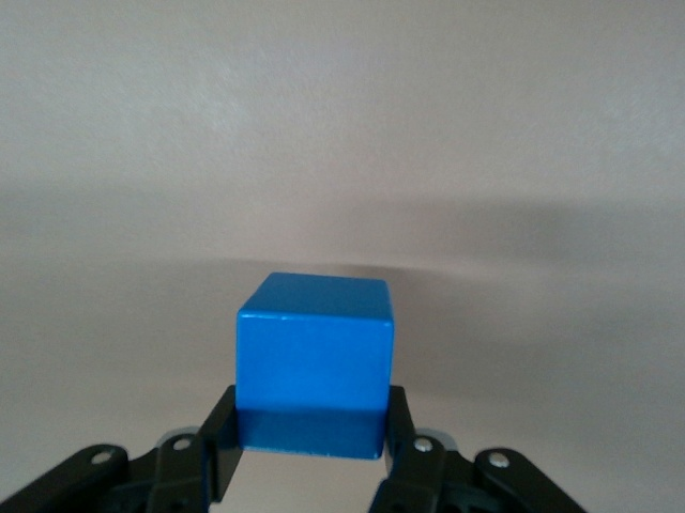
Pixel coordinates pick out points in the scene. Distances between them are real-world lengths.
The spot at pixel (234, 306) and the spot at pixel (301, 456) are 106mm apart.
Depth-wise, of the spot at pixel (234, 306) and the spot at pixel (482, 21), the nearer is the spot at pixel (482, 21).
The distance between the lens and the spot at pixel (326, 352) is 134mm.
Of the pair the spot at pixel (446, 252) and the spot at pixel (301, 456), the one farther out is the spot at pixel (301, 456).
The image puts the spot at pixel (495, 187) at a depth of 212mm.
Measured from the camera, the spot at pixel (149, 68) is 212mm away.
